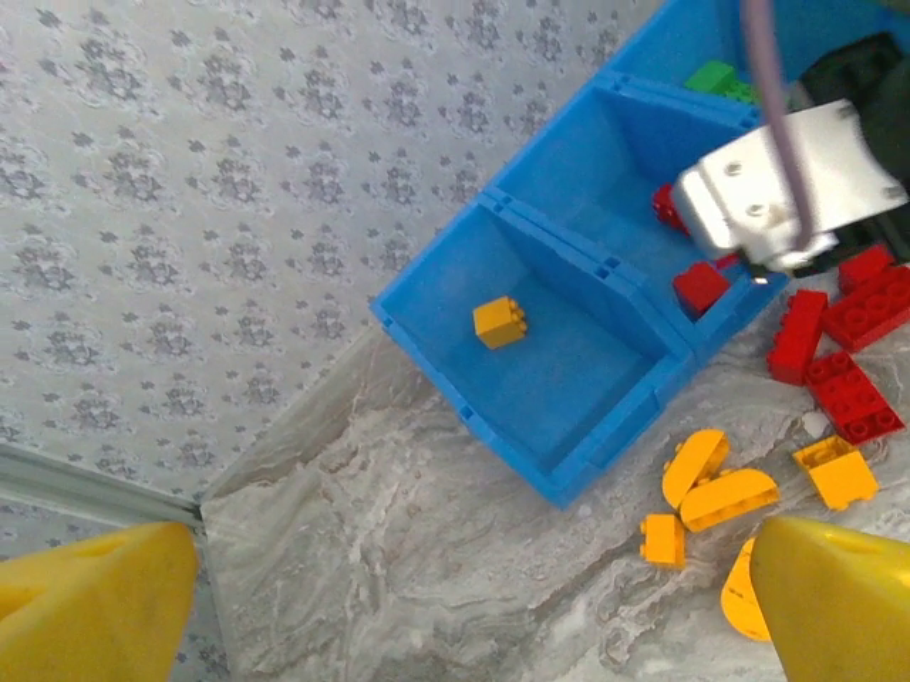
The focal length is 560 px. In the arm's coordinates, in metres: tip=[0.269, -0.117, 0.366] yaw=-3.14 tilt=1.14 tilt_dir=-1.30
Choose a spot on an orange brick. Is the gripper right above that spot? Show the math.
Orange brick: pixel (498, 321)
Spot straight below the gripper: below the picture
Error right in the picture ≈ -0.140 m
Error up in the picture ≈ 0.305 m
Picture right, in the arm's axes = (cos(yaw), sin(yaw)) = (cos(-3.14), sin(-3.14)) = (-1.000, -0.002)
Picture up, in the arm's axes = (-sin(yaw), cos(yaw)) = (0.002, -1.000)
Move = error right × picture right + error up × picture up = -0.140 × (-1.000, -0.002) + 0.305 × (0.002, -1.000) = (0.141, -0.305) m
Target = tip + move = (0.269, -0.117) + (0.141, -0.305) = (0.410, -0.422) m
Distance to move = √(0.141² + (-0.305)²) = 0.336 m
Lined up (within 0.02 m)? 0.336 ≥ 0.02, so no
